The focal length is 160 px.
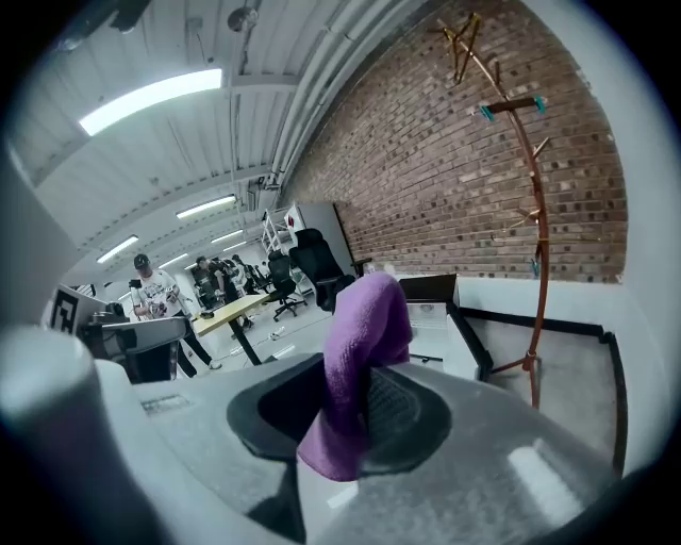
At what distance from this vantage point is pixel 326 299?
4.439 feet

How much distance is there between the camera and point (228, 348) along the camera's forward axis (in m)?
2.039

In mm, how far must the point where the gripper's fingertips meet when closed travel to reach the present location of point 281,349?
1905

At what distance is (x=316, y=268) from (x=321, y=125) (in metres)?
1.847

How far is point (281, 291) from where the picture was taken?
265.1 centimetres

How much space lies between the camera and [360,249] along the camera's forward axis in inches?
82.18

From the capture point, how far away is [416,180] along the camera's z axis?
111.3cm

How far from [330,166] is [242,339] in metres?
2.173

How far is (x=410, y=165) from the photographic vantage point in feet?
3.584

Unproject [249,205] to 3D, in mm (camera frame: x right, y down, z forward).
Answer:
(-2369, -1739, 3616)

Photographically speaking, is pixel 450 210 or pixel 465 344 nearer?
pixel 465 344

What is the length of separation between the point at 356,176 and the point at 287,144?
123.6 cm

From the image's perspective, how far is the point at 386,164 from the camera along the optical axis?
4.099 ft

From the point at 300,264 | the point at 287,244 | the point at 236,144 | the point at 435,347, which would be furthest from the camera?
the point at 287,244

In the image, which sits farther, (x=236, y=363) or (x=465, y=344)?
(x=236, y=363)

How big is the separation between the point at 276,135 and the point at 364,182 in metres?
1.810

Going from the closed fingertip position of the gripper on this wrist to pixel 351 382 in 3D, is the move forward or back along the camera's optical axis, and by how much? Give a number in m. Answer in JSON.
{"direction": "back", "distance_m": 0.023}

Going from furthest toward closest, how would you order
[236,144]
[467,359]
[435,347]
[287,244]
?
[287,244], [236,144], [435,347], [467,359]

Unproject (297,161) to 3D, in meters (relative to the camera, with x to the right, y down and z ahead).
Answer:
(-0.773, -1.951, 2.404)

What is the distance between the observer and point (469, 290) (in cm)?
109.2

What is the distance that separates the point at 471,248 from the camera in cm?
98.1

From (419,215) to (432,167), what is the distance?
395 mm

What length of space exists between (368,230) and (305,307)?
1.732 m

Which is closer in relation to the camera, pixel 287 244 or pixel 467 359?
pixel 467 359

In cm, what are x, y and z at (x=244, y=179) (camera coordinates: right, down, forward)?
(-183.8, -177.6, 249.7)

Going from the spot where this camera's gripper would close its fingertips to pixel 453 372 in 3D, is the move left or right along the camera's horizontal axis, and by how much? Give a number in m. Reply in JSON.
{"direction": "right", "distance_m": 0.579}

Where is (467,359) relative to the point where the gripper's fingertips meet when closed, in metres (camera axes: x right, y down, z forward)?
(0.469, 0.261, 0.355)
